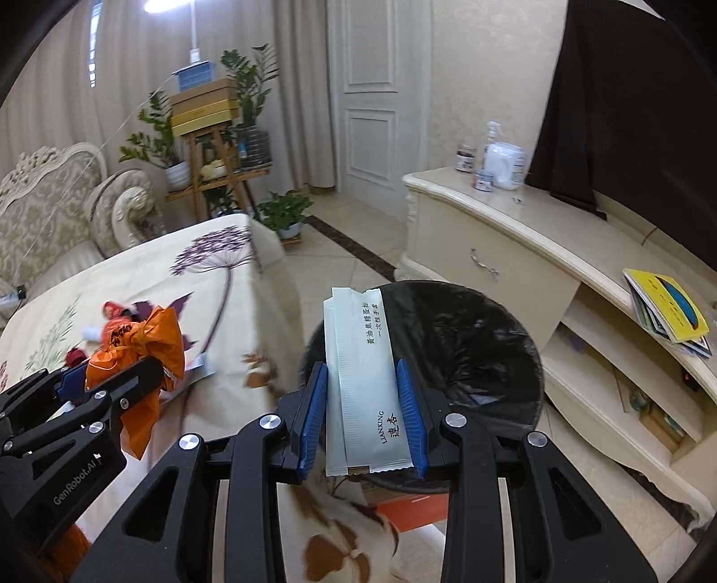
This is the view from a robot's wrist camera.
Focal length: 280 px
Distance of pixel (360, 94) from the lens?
It's 145.8 cm away.

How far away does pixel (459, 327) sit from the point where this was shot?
Maybe 37.8 cm.

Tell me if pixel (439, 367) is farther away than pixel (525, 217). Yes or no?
No

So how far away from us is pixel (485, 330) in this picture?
Roughly 34.3 cm from the viewpoint.

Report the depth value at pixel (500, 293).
Pixel (500, 293) sits about 77.0 cm away.

